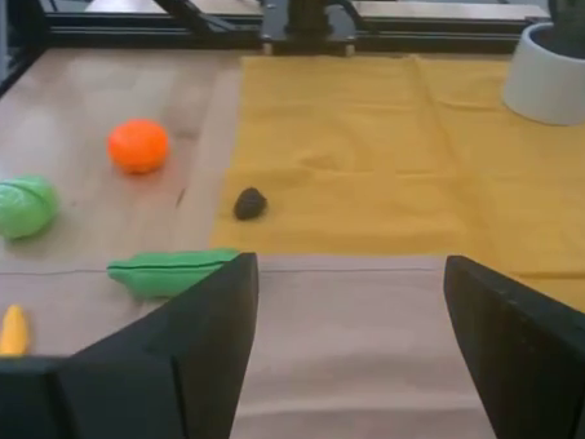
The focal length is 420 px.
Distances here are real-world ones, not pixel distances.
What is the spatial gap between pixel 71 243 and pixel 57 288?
0.140ft

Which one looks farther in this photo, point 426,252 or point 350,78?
point 350,78

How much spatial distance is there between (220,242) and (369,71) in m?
0.321

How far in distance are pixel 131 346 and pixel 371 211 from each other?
0.302m

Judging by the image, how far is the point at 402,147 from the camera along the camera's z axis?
1.356 ft

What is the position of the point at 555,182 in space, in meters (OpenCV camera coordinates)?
(0.245, -0.034, 0.378)

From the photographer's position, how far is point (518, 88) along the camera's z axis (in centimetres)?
44.9

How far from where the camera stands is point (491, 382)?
8.2cm

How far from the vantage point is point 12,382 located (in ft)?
0.123

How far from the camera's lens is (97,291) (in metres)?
0.297

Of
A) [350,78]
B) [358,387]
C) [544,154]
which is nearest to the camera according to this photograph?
[358,387]

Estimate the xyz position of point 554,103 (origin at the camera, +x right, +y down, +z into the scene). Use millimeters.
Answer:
(278, -122, 429)

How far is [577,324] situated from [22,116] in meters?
0.524

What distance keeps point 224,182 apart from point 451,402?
24.6cm

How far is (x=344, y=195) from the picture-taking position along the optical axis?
0.365m

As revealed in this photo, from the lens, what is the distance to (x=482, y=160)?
39.9 cm

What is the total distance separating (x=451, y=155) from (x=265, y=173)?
183 millimetres

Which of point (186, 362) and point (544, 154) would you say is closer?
point (186, 362)

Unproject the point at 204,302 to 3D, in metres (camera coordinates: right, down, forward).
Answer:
(-0.016, 0.015, 0.079)

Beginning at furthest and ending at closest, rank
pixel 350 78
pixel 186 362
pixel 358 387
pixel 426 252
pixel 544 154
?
pixel 350 78 → pixel 544 154 → pixel 426 252 → pixel 358 387 → pixel 186 362

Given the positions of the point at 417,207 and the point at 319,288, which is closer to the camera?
the point at 319,288

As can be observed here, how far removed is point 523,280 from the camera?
11.94 inches

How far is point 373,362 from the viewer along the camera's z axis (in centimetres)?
25.9
